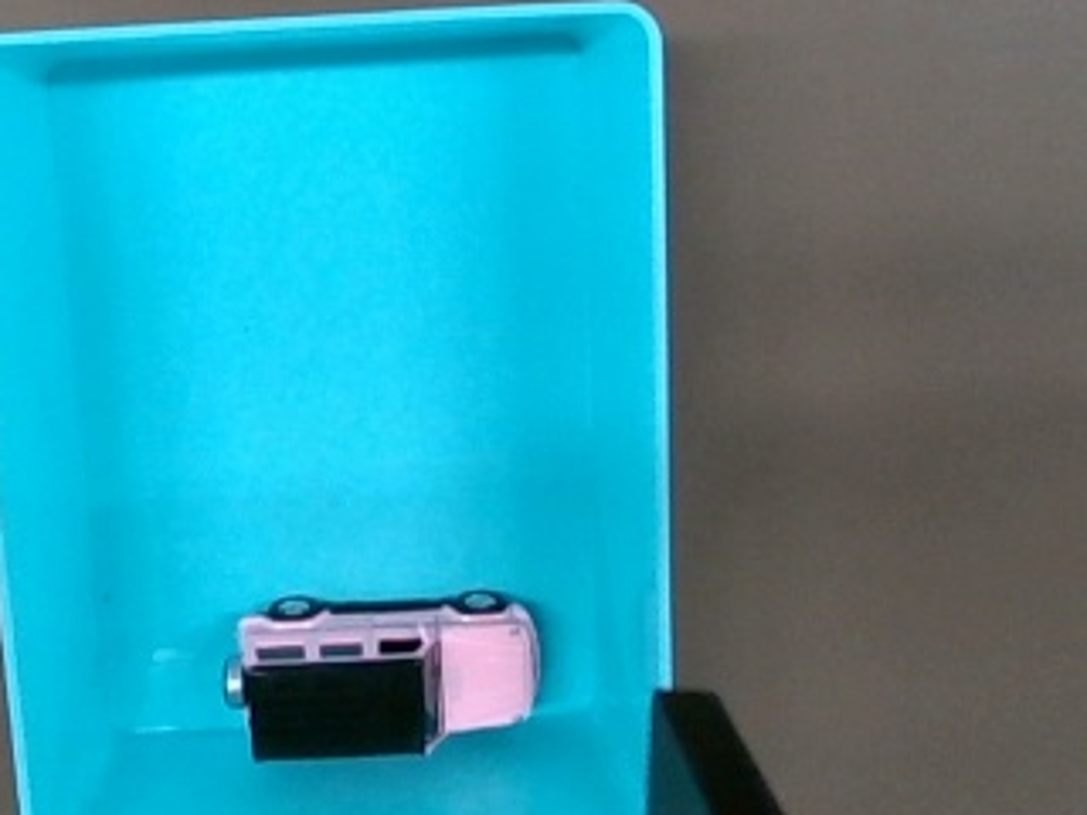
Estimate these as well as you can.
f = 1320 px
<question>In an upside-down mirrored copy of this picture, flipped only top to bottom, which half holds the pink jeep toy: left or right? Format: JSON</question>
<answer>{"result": "left"}</answer>
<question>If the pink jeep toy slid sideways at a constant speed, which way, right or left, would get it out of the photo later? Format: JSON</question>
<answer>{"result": "right"}</answer>
